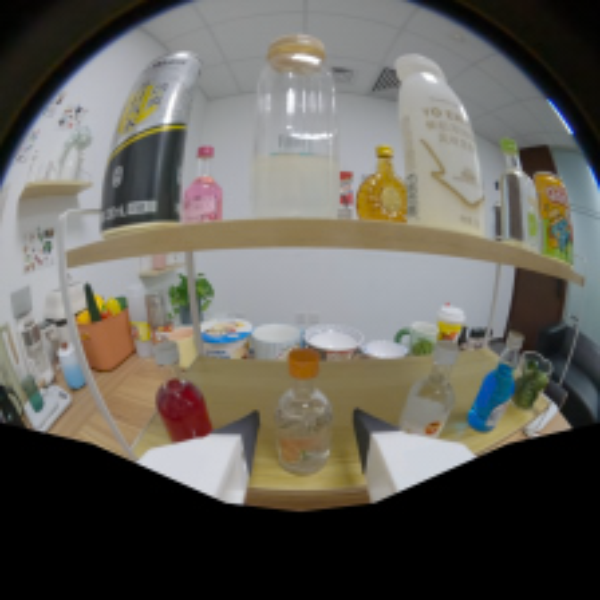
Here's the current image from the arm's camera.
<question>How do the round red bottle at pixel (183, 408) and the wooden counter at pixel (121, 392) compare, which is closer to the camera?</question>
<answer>The round red bottle.</answer>
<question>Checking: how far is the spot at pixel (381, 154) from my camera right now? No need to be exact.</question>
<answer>7 inches.</answer>
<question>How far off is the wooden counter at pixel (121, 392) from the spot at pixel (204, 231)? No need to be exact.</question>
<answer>22 inches.</answer>
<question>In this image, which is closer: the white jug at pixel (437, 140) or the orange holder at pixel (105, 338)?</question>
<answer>The white jug.</answer>
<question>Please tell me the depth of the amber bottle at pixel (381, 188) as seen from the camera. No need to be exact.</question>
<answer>8 inches.</answer>
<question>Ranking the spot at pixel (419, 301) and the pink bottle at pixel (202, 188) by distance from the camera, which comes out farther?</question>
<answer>The spot at pixel (419, 301).</answer>
